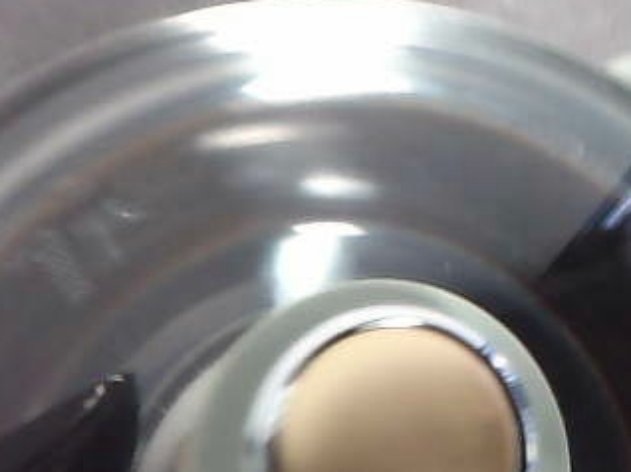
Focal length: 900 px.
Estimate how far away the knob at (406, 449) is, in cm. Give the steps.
Actual size ≈ 3.8 cm
Endpoints: (273, 456), (520, 444)
Size in pixels = √((520 - 273)² + (456 - 444)²) = 247 px
Depth = focal length · actual size / size in pixels = 900 · 3.8 / 247 = 13.8 cm
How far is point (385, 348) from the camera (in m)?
0.142
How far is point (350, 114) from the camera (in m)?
0.226
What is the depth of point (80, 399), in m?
0.119
